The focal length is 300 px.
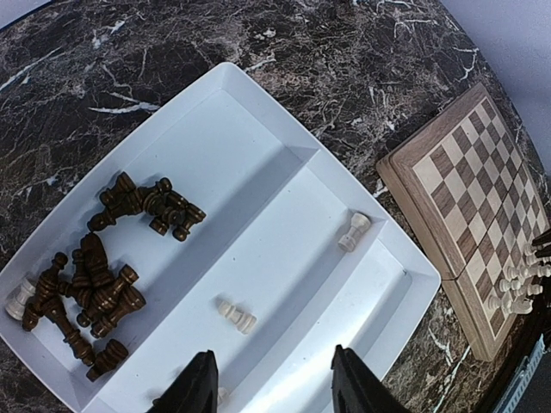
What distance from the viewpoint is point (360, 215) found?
241 mm

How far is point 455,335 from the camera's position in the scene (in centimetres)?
27.2

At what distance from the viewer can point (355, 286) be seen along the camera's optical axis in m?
0.243

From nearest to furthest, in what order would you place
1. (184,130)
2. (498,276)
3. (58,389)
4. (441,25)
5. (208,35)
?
(58,389) → (184,130) → (208,35) → (498,276) → (441,25)

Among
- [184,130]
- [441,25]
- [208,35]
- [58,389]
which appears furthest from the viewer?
[441,25]

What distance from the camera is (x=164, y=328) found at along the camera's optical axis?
19.4cm

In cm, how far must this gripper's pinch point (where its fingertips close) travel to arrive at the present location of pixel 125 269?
13.7

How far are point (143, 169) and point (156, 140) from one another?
25 millimetres

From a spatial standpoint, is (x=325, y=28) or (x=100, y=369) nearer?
(x=100, y=369)

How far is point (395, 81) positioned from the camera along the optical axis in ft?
1.036

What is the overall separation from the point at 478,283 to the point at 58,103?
1.491 feet

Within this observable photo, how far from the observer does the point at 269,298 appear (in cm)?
22.1

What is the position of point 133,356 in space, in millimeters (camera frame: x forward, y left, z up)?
(183, 99, -109)

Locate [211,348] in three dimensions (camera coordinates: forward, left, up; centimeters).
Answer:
(20.1, 4.3, -10.5)

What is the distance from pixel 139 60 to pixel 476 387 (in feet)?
1.779

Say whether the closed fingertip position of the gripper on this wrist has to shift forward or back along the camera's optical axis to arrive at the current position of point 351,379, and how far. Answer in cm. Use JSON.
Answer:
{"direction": "back", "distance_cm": 2.2}

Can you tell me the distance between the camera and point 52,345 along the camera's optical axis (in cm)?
16.5

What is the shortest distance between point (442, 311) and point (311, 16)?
1.210ft

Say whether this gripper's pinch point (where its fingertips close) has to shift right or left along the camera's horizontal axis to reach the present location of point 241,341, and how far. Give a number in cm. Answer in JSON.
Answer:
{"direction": "left", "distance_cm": 2.3}

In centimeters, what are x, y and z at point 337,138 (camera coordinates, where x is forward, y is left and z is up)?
(27.1, -6.5, 6.5)

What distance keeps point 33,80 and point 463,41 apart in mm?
657

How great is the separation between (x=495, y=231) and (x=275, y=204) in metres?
0.279

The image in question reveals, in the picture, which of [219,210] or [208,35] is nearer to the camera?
[219,210]

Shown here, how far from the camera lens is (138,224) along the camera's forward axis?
0.203m

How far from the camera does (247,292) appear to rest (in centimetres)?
21.7

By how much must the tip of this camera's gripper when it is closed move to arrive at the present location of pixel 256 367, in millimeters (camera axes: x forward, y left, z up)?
(112, 12, -69)

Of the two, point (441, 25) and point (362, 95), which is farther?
point (441, 25)
